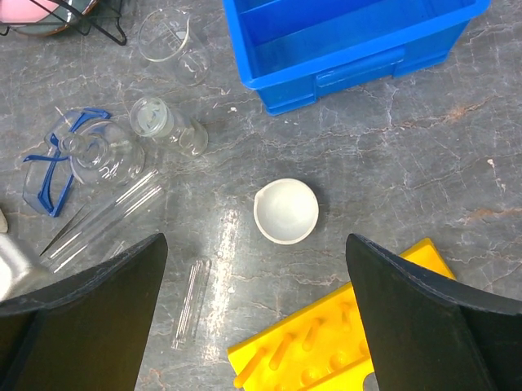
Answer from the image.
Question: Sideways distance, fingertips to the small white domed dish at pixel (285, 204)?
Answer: For the small white domed dish at pixel (285, 204): 3.0 centimetres right.

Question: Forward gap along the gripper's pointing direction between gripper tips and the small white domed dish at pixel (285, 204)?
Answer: Approximately 12.6 centimetres.

